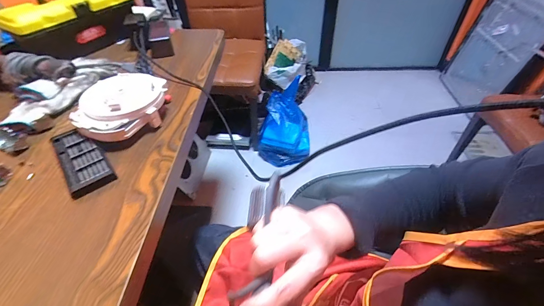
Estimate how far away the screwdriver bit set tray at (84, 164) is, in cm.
45.4
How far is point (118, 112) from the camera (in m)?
0.48
